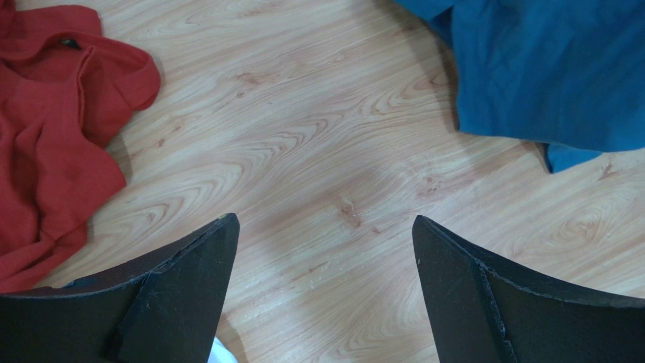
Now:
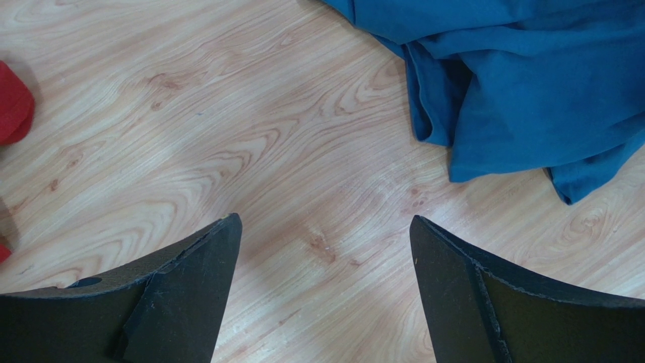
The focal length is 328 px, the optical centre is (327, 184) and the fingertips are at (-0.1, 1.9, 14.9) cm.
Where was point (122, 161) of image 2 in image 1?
[210, 130]
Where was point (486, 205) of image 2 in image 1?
[490, 198]
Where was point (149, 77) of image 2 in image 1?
[238, 75]
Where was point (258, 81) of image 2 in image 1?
[316, 84]
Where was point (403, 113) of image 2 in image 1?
[426, 118]
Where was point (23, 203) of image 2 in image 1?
[139, 152]
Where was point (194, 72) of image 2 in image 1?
[271, 74]
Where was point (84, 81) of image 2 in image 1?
[194, 73]
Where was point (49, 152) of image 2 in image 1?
[163, 119]
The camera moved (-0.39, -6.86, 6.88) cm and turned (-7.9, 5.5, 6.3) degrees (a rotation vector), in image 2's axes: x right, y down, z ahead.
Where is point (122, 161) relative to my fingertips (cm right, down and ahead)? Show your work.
Same point in image 1: (210, 130)
Lens distortion: small
Without the rotation = (210, 130) rotated by (7.9, -5.5, -6.3) degrees = (160, 95)
Shift in y = 95 − 161 = -66 px
Pixels from centre = 95 − 184 = -89 px
Depth = (focal length × move down − pixels from centre × move ahead) ÷ shift = (328 × (-6.86) − (-89) × 6.88) ÷ (-66) = (-2250.08 − (-612.32)) ÷ (-66) = -1637.76 ÷ (-66) = 24.8 cm
Right of the camera = (x − centre x) × depth ÷ focal length = (122 − 327) × 24.8 ÷ 328 = -15.5 cm
Down from the camera = (y − centre y) × depth ÷ focal length = (161 − 184) × 24.8 ÷ 328 = -1.7 cm
From the fingertips = (right, down, depth) − fingertips = (-15.5, -1.7, 24.8) − (-0.1, 1.9, 14.9) = (-15.4, -3.6, 9.9) cm
Between the fingers? no
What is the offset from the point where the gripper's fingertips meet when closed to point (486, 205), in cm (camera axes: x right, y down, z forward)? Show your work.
Same point in image 1: (490, 198)
Lens distortion: small
Without the rotation = (490, 198) rotated by (7.9, -5.5, -6.3) degrees = (452, 137)
Shift in y = 137 − 205 = -68 px
Pixels from centre = 137 − 184 = -47 px
Depth = (focal length × move down − pixels from centre × move ahead) ÷ shift = (328 × (-6.86) − (-47) × 6.88) ÷ (-68) = (-2250.08 − (-323.36)) ÷ (-68) = -1926.72 ÷ (-68) = 28.3 cm
Right of the camera = (x − centre x) × depth ÷ focal length = (486 − 327) × 28.3 ÷ 328 = 13.7 cm
Down from the camera = (y − centre y) × depth ÷ focal length = (205 − 184) × 28.3 ÷ 328 = 1.8 cm
From the fingertips = (right, down, depth) − fingertips = (13.7, 1.8, 28.3) − (-0.1, 1.9, 14.9) = (13.8, -0.1, 13.4) cm
Between the fingers? no
